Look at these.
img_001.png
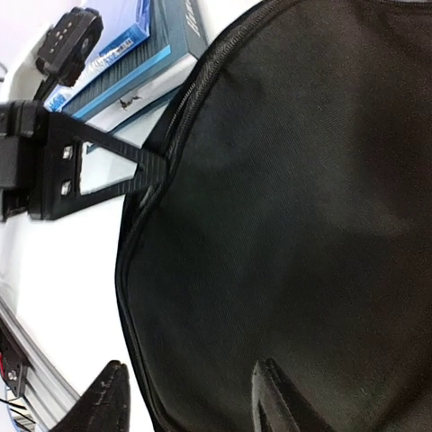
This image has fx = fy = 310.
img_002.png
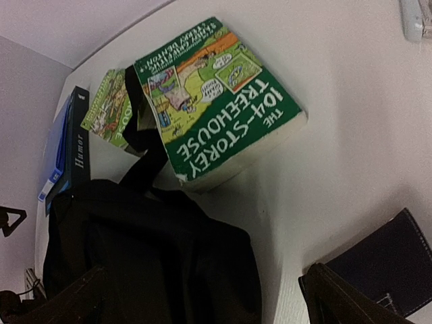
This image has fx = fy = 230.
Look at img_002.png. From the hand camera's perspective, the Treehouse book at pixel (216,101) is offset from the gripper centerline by 4.0 centimetres up.
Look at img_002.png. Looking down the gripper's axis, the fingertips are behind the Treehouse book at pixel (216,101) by 17.3 centimetres.
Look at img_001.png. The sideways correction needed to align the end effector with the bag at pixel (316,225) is 6.6 centimetres to the right.
